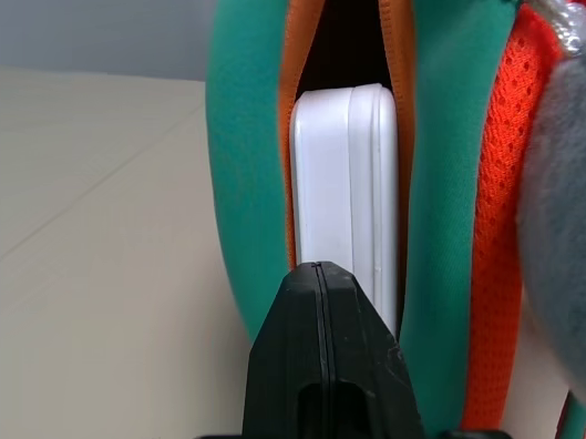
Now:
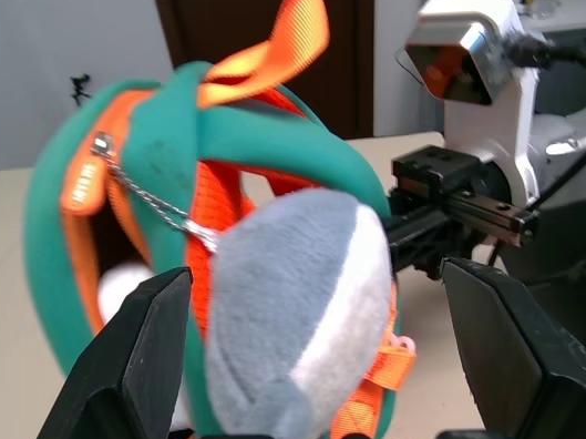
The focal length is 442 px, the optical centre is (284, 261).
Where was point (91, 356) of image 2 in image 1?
on the gripper
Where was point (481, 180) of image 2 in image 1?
out of view
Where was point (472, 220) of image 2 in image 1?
out of view
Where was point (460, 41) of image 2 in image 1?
out of view
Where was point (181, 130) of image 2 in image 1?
out of view
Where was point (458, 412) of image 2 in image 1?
out of view
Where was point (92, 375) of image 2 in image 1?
on the gripper
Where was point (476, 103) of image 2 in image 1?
out of view
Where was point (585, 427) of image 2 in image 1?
on the gripper
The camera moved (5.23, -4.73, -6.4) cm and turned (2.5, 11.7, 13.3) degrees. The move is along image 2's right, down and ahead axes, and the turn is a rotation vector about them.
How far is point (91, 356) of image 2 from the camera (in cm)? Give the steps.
Same point in image 1: it moves with the camera, so can't triangulate
Depth by eye ≈ 8.2 cm
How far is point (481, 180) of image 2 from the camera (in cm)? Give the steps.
Same point in image 1: out of view, so can't triangulate
Depth by eye ≈ 22.9 cm
